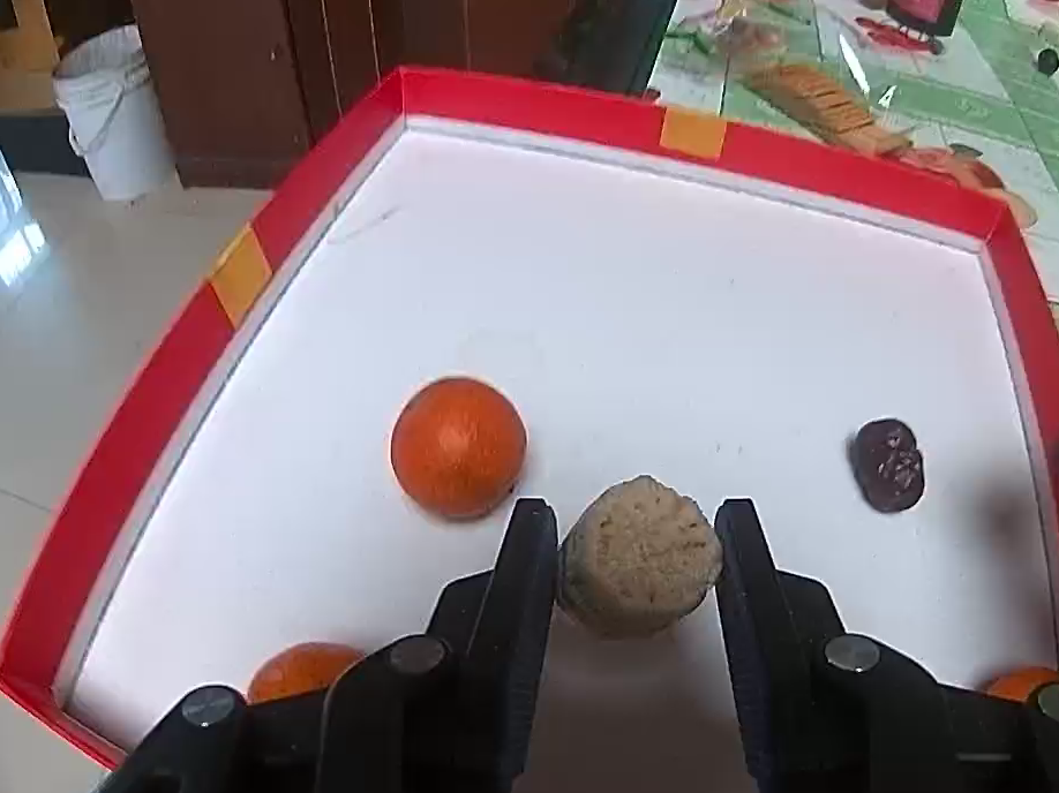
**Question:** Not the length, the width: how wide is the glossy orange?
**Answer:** about 0.031 metres

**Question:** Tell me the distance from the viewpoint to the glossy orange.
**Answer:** about 0.152 metres

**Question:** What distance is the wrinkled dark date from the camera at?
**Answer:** about 0.180 metres

